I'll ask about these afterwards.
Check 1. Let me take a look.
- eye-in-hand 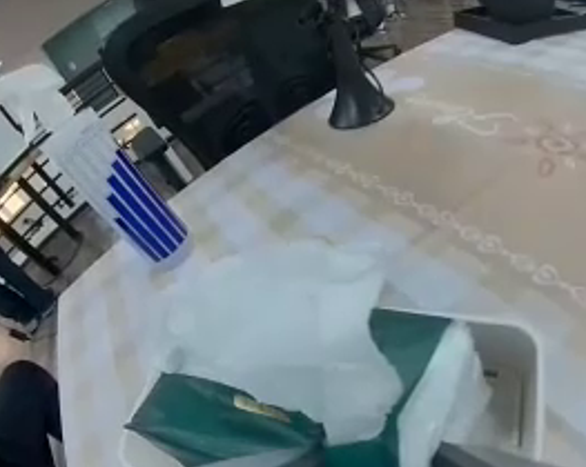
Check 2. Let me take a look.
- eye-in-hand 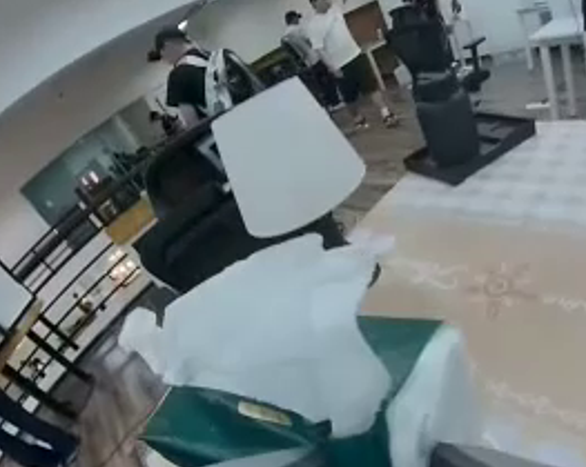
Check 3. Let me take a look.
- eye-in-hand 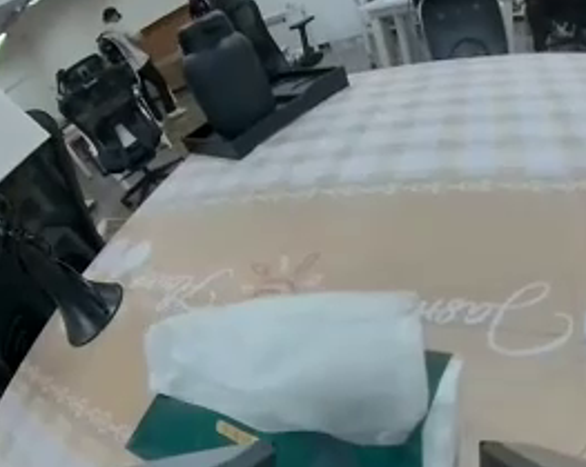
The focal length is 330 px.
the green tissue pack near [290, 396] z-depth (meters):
0.10
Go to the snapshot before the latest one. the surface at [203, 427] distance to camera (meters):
0.11
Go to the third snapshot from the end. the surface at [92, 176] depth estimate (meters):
0.33
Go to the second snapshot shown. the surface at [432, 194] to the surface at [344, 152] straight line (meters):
0.34
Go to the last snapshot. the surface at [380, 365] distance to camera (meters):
0.09
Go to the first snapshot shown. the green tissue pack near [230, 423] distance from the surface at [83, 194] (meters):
0.31
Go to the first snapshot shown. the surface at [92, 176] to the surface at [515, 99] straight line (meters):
0.49
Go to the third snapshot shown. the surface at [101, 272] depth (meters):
0.51
